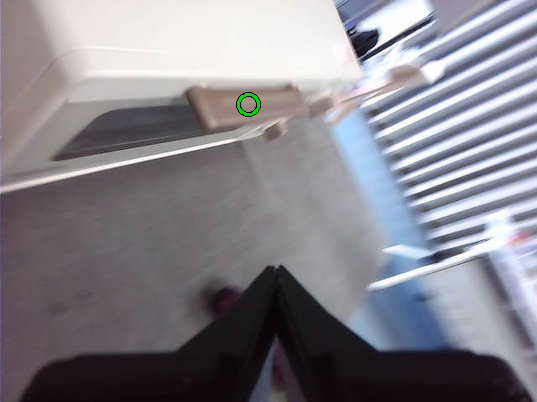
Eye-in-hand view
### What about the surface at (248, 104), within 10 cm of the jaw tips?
No

